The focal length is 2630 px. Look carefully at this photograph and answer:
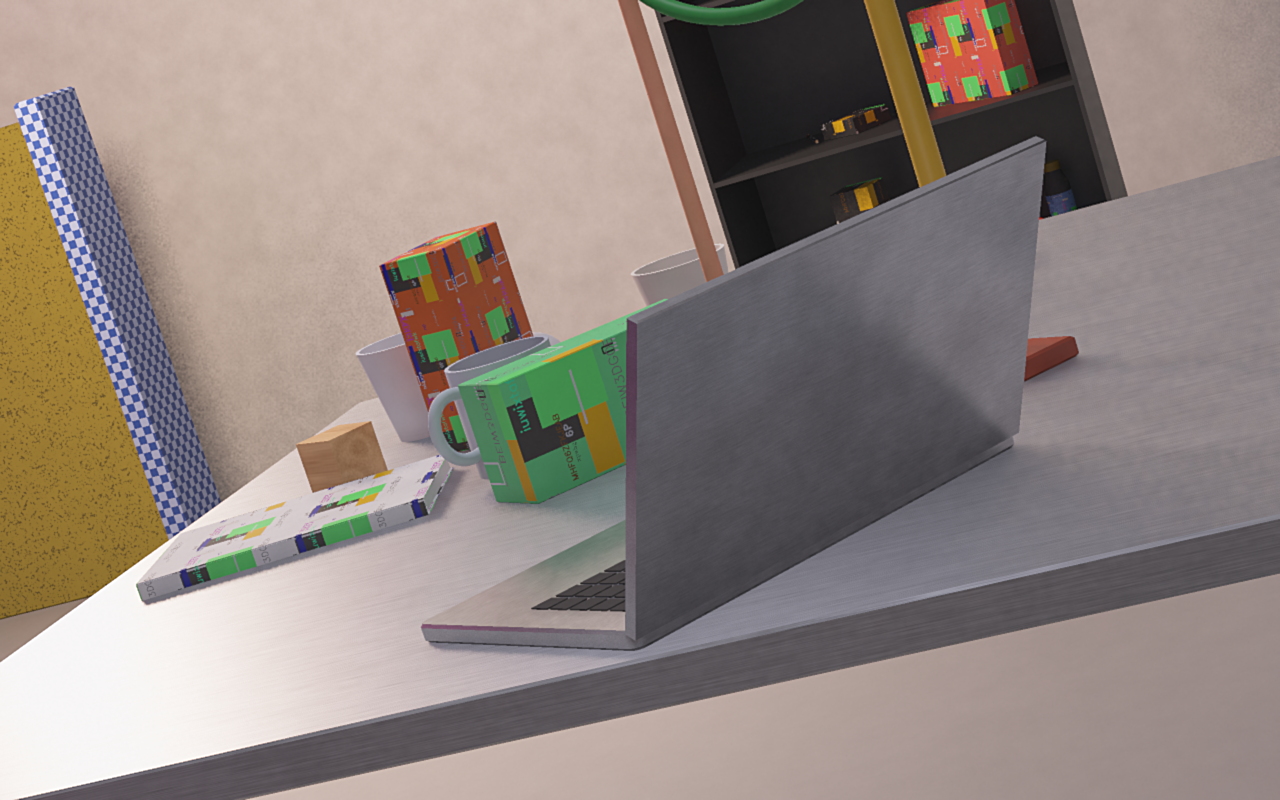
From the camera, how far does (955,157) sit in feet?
14.272

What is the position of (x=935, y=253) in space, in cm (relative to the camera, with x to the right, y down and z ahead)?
(16.4, -8.1, 146.2)

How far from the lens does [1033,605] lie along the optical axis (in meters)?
1.335

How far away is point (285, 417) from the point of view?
19.290ft

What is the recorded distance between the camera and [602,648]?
1436mm

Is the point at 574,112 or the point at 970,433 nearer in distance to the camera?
the point at 970,433

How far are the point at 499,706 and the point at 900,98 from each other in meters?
0.572

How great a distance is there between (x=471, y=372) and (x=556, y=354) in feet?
0.372

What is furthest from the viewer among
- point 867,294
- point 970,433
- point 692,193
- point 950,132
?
point 950,132

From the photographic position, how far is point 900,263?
144.3cm

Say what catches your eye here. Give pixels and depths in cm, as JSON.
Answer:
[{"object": "laptop", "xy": [795, 410], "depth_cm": 142.8}, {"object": "box", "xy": [454, 308], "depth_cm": 213.0}]

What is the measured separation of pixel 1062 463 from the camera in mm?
1519

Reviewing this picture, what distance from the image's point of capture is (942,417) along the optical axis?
153.0 centimetres

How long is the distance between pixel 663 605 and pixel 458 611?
204 mm

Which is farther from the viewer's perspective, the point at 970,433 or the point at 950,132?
the point at 950,132

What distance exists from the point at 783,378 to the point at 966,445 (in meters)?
0.193

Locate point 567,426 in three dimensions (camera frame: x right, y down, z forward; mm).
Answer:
(-52, 19, 1880)

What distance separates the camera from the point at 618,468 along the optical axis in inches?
74.85
